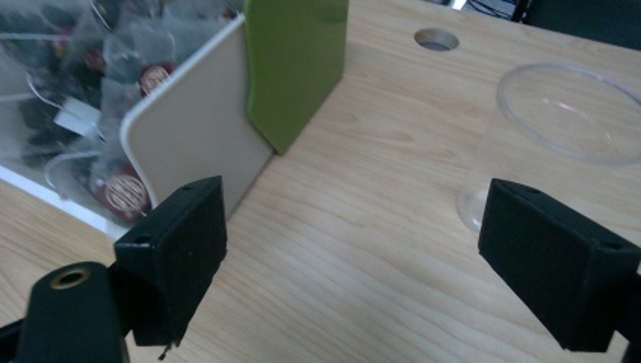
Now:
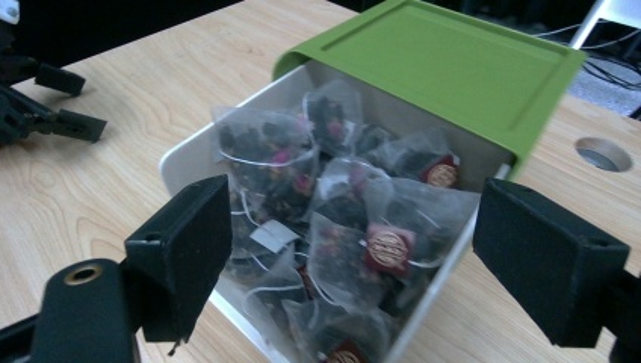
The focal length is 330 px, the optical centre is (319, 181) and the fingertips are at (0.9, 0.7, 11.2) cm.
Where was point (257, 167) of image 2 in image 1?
[36, 44]
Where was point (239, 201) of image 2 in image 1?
[28, 84]
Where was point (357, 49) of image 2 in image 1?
out of view
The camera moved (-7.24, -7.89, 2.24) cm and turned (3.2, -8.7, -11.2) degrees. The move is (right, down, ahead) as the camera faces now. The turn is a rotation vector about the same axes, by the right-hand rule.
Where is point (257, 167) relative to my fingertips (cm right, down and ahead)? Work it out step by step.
Same point in image 1: (36, 44)
Lens distortion: small
Corrected for the turn = (36, 44) rotated by (-3.2, 8.7, 11.2) degrees = (144, 36)
Disparity in y = 36 - 167 = -131 px
Pixels from centre = 36 - 181 = -145 px
Depth = (focal length * move down - pixels from centre * move ahead) / disparity = (330 * (-7.89) - (-145) * 2.24) / (-131) = (-2603.7 - (-324.8)) / (-131) = -2278.9 / (-131) = 17.4 cm
Right of the camera = (x - centre x) * depth / focal length = (257 - 319) * 17.4 / 330 = -3.3 cm
Down from the camera = (y - centre y) * depth / focal length = (167 - 181) * 17.4 / 330 = -0.7 cm
Offset = (right, down, depth) - fingertips = (-3.3, -0.7, 17.4) - (0.9, 0.7, 11.2) = (-4.2, -1.4, 6.2) cm
Between the fingers? no
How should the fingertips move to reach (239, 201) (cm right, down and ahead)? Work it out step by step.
Same point in image 1: (28, 84)
Lens distortion: small
Corrected for the turn = (28, 84) rotated by (-3.2, 8.7, 11.2) degrees = (130, 69)
Disparity in y = 69 - 201 = -132 px
Pixels from centre = 69 - 181 = -112 px
Depth = (focal length * move down - pixels from centre * move ahead) / disparity = (330 * (-7.89) - (-112) * 2.24) / (-132) = (-2603.7 - (-250.88)) / (-132) = -2352.82 / (-132) = 17.8 cm
Right of the camera = (x - centre x) * depth / focal length = (239 - 319) * 17.8 / 330 = -4.3 cm
Down from the camera = (y - centre y) * depth / focal length = (201 - 181) * 17.8 / 330 = 1.1 cm
Offset = (right, down, depth) - fingertips = (-4.3, 1.1, 17.8) - (0.9, 0.7, 11.2) = (-5.2, 0.4, 6.6) cm
Between the fingers? no
